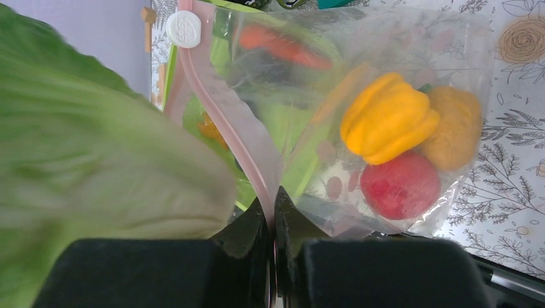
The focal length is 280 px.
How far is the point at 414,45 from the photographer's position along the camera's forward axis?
325 millimetres

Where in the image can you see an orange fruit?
(454, 128)

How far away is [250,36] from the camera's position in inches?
14.68

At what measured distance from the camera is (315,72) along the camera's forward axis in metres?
0.350

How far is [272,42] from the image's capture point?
1.208ft

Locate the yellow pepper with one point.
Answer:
(387,118)

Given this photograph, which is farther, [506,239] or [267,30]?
[267,30]

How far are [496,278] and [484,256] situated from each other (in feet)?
0.084

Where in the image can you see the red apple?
(400, 185)

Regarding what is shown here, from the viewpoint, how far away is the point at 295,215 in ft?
0.331

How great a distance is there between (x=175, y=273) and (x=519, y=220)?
37.9cm

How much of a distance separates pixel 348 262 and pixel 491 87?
35.3cm

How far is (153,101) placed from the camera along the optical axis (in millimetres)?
731

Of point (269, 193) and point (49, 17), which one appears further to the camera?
point (49, 17)

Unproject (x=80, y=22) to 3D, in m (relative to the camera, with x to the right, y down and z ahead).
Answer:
(-0.460, -0.319, 0.647)

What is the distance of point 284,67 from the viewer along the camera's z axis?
364 millimetres

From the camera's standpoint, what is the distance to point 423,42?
12.67 inches

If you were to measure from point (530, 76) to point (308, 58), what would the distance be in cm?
22.9

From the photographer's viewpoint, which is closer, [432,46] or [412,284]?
[412,284]

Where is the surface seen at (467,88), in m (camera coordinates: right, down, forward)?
(0.211, -0.075, 0.301)
